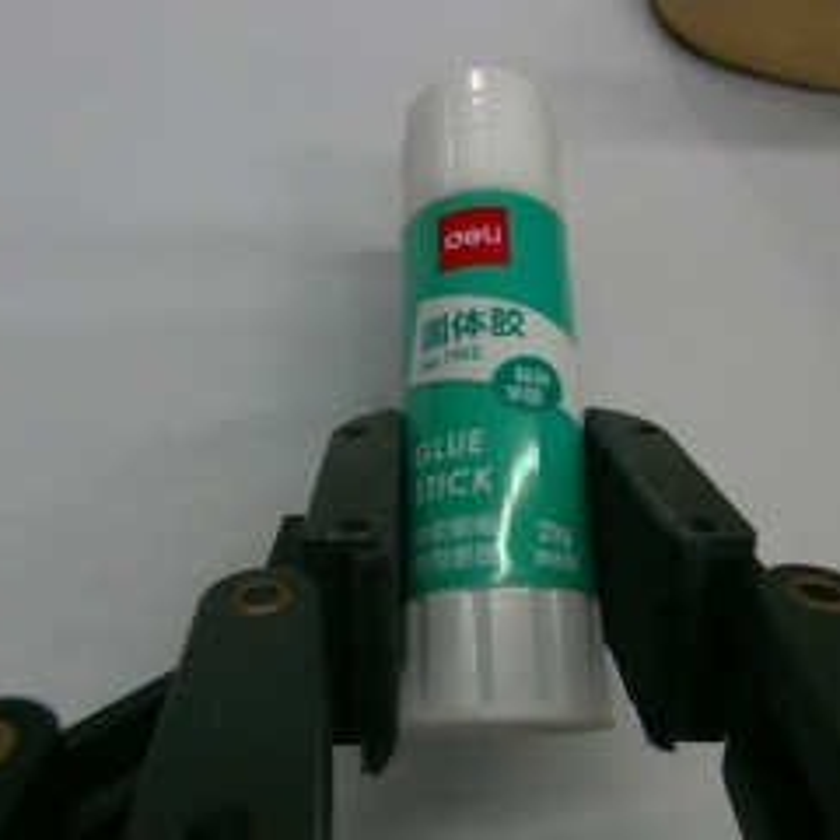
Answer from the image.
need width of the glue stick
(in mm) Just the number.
20
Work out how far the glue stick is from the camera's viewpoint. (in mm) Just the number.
76
